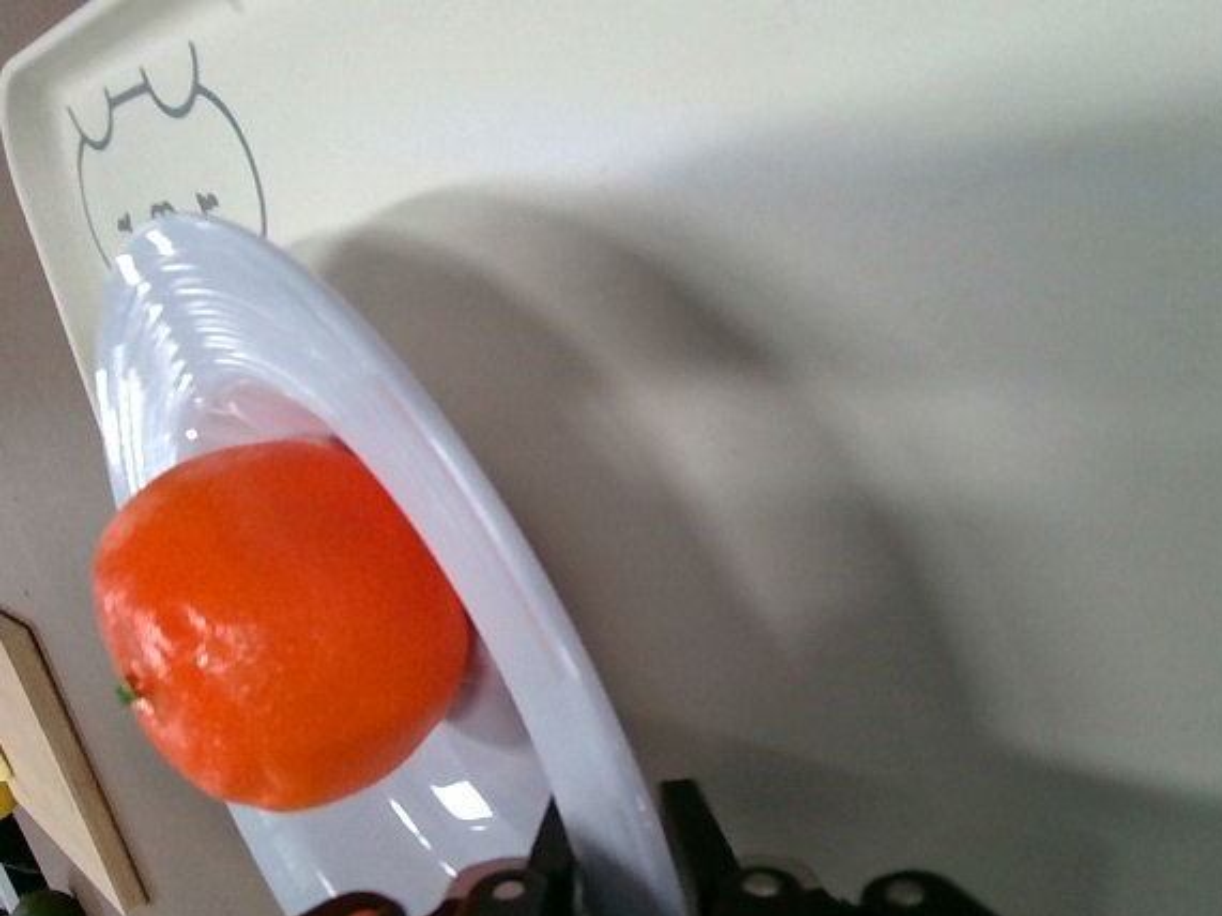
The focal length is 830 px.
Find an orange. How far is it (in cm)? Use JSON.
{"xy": [287, 632], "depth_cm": 14.0}
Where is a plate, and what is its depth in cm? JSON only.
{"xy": [225, 347], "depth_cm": 15.8}
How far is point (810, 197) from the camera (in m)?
0.11
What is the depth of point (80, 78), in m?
0.23
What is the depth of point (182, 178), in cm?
21.6
